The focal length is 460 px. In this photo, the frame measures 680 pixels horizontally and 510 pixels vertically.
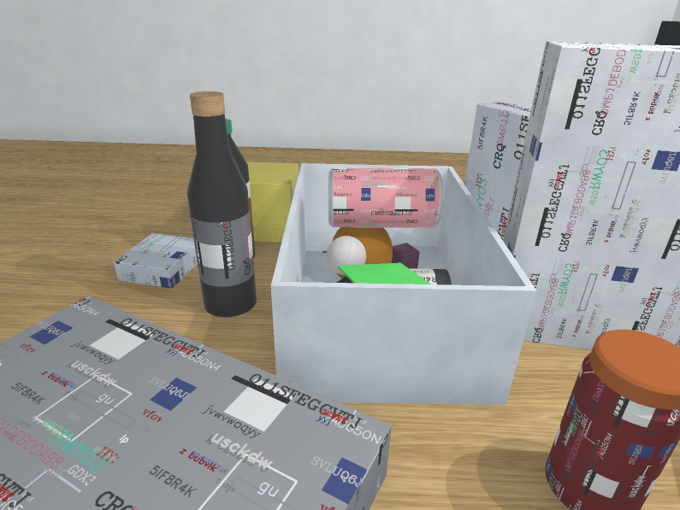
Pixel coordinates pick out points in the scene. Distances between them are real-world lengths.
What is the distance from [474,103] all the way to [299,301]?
2.798 ft

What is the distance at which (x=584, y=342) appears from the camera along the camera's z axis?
465mm

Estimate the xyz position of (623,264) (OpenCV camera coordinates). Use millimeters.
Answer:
(261, 9, 418)

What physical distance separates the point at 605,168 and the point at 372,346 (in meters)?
0.24

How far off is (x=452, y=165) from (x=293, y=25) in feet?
1.49

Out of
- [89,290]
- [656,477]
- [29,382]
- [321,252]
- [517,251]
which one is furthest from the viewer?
[321,252]

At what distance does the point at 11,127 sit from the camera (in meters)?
1.10

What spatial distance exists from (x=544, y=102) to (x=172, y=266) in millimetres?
429

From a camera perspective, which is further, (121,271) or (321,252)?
(321,252)

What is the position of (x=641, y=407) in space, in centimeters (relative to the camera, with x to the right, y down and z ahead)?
(17.1, 8.7, 25.8)

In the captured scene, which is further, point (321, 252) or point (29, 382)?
point (321, 252)

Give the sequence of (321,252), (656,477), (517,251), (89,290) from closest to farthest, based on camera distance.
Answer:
(656,477)
(517,251)
(89,290)
(321,252)

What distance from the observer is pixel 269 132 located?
1.08m

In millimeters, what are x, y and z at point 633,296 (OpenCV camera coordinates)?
(278, 40, 431)

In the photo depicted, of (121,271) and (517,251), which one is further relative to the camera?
(121,271)

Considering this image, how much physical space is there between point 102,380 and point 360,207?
0.28 metres

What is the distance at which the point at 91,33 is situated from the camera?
0.99 m

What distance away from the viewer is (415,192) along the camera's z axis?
479 mm

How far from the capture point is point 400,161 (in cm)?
101.7

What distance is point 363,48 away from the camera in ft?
3.24

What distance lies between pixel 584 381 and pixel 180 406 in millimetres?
269

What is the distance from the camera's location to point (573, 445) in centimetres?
29.8

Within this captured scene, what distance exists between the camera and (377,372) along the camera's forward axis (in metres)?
0.38
